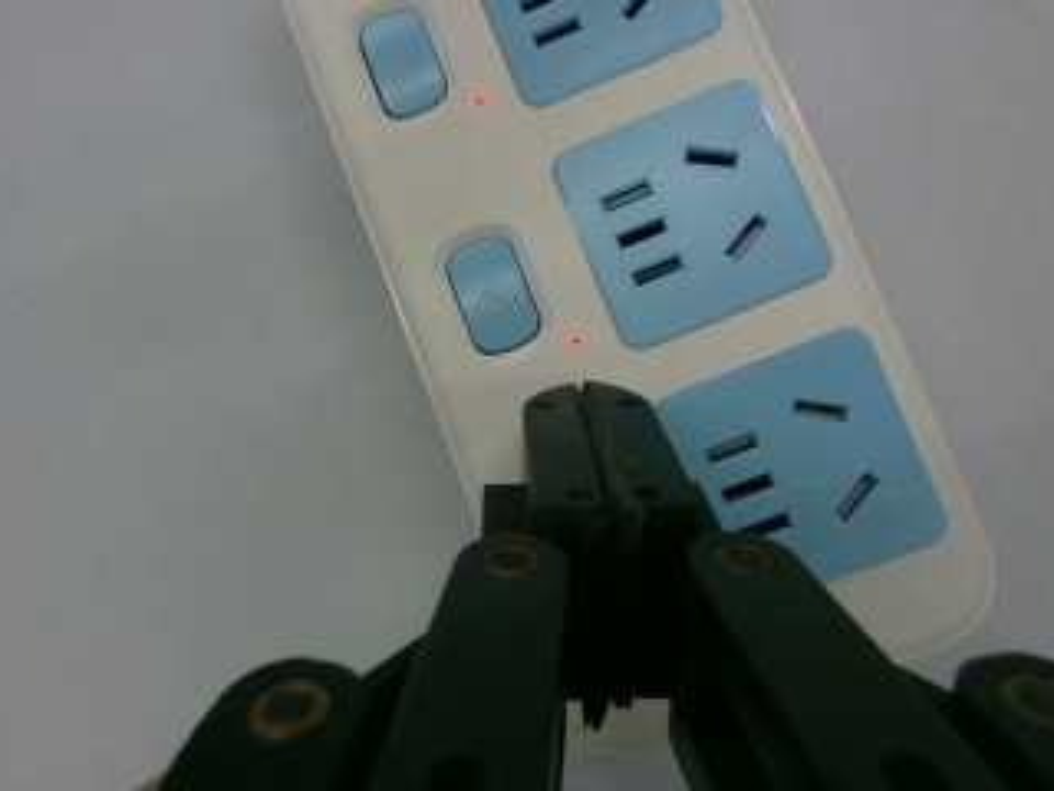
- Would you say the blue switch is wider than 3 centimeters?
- No
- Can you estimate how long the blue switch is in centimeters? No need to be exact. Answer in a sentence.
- I make the blue switch about 2 centimeters.
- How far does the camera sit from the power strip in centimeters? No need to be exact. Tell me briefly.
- 11 centimeters, roughly.
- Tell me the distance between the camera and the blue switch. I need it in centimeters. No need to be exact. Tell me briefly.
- 12 centimeters.
